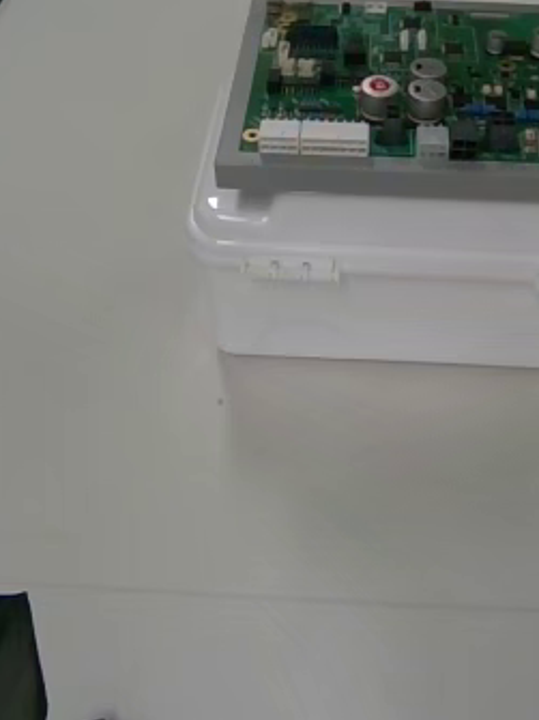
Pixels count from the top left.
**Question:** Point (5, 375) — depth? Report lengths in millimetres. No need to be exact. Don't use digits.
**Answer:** four hundred ninety millimetres

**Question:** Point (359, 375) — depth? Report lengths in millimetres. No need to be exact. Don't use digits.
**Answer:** four hundred eighty-one millimetres

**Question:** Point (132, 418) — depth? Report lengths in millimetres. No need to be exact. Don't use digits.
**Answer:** four hundred sixty-nine millimetres

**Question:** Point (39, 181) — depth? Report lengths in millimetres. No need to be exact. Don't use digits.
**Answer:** five hundred ninety-two millimetres

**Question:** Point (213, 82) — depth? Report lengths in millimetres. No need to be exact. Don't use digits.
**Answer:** six hundred sixty-three millimetres

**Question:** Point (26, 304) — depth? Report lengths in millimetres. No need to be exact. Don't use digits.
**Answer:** five hundred twenty-two millimetres

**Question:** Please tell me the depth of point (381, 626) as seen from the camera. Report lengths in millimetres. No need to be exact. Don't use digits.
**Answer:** three hundred ninety-five millimetres

